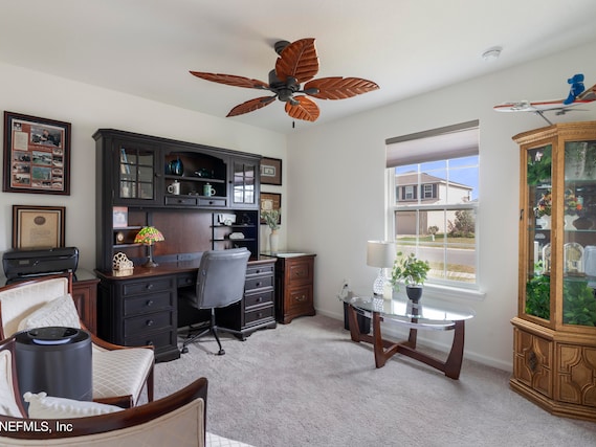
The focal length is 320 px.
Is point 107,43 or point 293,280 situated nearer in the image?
point 107,43

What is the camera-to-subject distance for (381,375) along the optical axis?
8.76 ft

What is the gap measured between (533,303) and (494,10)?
207cm

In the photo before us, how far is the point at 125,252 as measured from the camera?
3302mm

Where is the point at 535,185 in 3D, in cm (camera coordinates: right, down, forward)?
(182, -29, 245)

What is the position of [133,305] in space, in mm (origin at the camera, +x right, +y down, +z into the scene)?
(-1448, 719, 2751)

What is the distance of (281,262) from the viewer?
4.07 meters

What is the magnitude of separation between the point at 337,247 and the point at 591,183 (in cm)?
255

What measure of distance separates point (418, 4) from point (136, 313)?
3.15m

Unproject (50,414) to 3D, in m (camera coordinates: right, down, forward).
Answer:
(-0.61, 0.47, 0.77)

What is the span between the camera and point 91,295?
8.34ft

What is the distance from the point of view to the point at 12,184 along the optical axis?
2666mm

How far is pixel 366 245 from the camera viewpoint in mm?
3874

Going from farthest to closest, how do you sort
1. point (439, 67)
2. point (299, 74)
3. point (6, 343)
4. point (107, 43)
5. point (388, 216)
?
point (388, 216) → point (439, 67) → point (107, 43) → point (299, 74) → point (6, 343)

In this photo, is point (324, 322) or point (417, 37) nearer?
point (417, 37)

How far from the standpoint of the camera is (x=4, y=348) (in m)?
1.05

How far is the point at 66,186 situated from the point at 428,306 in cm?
355

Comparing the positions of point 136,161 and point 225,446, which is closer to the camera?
point 225,446

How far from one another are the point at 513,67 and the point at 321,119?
2.12 metres

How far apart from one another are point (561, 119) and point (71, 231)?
4389 millimetres

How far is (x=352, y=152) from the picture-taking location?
4.03 meters

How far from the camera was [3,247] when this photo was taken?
264 cm

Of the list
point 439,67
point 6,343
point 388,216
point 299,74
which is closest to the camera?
point 6,343
